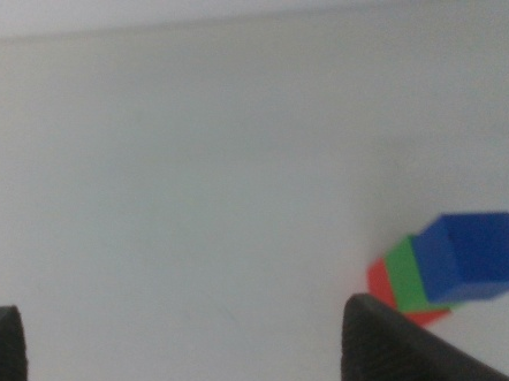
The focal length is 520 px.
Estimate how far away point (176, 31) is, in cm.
63.4
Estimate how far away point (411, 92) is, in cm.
59.3
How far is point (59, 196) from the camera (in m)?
0.54
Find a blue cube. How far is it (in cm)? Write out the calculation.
Position in the image: (472, 264)
Opposite edges: (460, 214), (482, 299)
Size in the image = √((482 − 460)² + (299 − 214)²) = 88 px
Actual size ≈ 6.4 cm
Distance from the camera = focal length × actual size ÷ size in the image = 520 × 6.4 ÷ 88 = 37.8 cm
